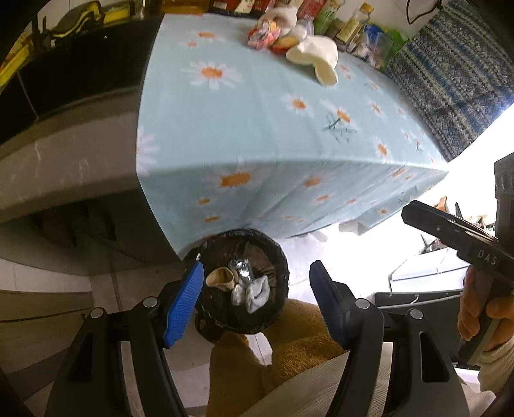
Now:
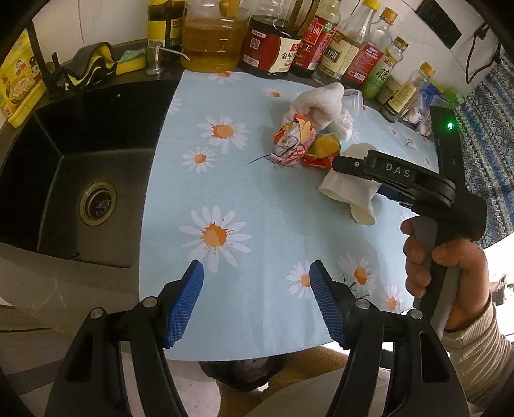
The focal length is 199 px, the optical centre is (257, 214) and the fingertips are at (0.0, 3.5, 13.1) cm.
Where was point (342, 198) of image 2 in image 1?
[307, 57]
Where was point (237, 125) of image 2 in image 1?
[217, 33]
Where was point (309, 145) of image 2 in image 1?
[276, 35]
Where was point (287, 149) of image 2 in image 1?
[261, 36]
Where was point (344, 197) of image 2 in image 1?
[309, 56]
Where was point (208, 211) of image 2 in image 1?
[204, 63]
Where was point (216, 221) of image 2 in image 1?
[212, 67]
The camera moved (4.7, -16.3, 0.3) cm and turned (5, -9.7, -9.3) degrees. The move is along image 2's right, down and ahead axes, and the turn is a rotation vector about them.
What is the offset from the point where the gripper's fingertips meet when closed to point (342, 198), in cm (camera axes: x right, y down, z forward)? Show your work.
Same point in image 1: (307, 57)
Lens distortion: too large to triangulate
Depth by eye ≈ 20.3 cm
Right of the camera ≈ 9.3 cm
Down from the camera ≈ -1.7 cm
Offset = (right, down, depth) - fingertips = (9.3, -1.7, 20.3) - (0.0, 3.5, 13.1) = (9.3, -5.2, 7.2) cm
Between the fingers? no
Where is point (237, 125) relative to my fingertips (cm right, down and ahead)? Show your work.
Same point in image 1: (217, 33)
Lens distortion: too large to triangulate
Depth by eye ≈ 24.5 cm
Right of the camera ≈ -2.7 cm
Down from the camera ≈ -11.8 cm
Offset = (right, down, depth) - fingertips = (-2.7, -11.8, 24.5) - (0.0, 3.5, 13.1) = (-2.7, -15.3, 11.4) cm
Between the fingers? no
